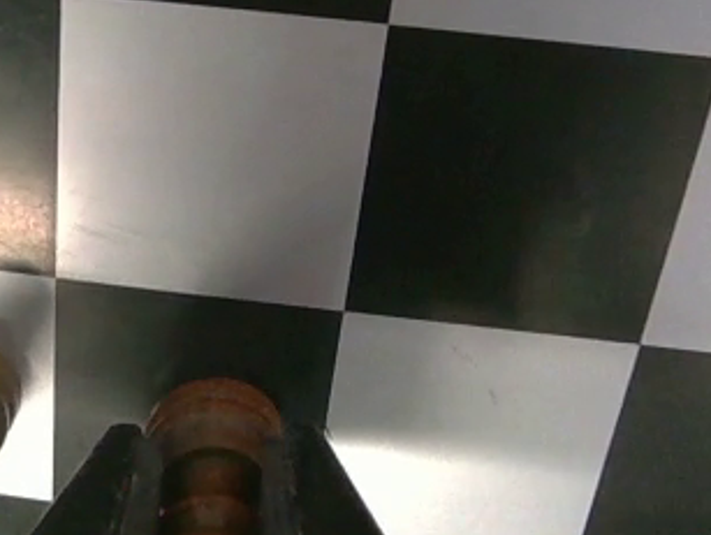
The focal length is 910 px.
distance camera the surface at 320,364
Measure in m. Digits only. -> 0.103
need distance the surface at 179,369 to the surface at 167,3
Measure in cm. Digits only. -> 4.2
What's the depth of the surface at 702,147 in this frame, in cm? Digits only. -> 9.3
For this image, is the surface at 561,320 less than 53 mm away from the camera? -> No
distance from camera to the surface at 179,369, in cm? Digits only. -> 10.3
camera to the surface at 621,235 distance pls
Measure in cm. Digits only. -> 9.8
